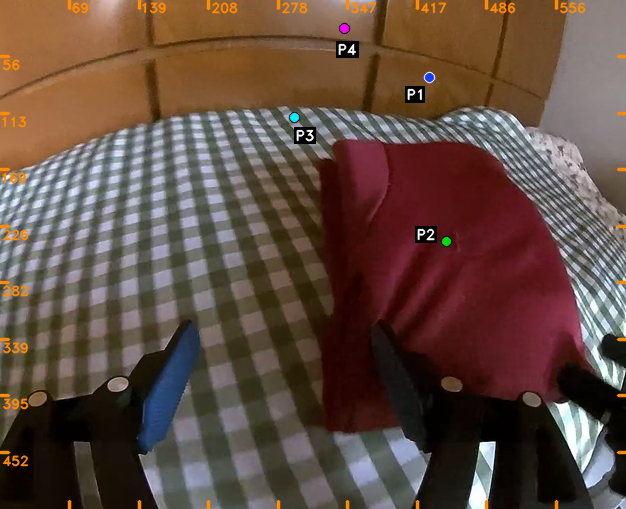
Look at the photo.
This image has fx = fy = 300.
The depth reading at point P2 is 17.2 cm.
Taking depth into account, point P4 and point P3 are 19.8 cm apart.
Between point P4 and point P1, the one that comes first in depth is point P4.
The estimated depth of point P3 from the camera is 43.0 cm.
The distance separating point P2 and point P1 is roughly 54.7 cm.
